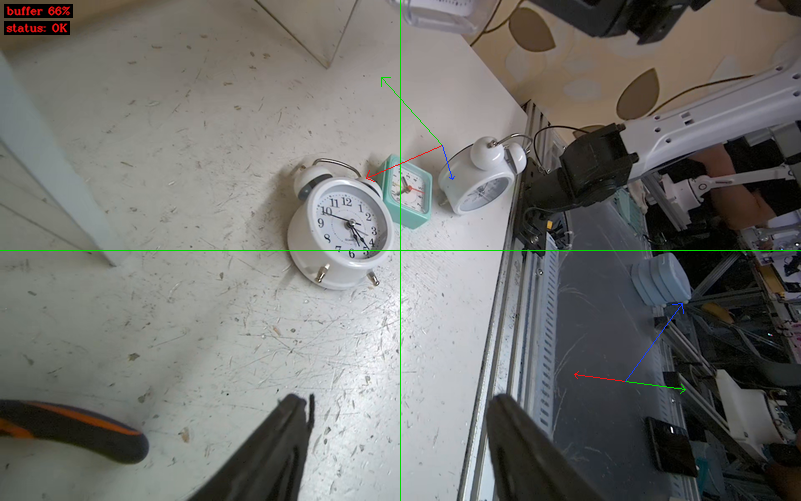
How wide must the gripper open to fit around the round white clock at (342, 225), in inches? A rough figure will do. About 3 inches.
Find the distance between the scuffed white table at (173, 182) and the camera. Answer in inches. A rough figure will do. About 8 inches.
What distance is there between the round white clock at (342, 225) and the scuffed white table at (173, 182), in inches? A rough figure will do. About 5 inches.
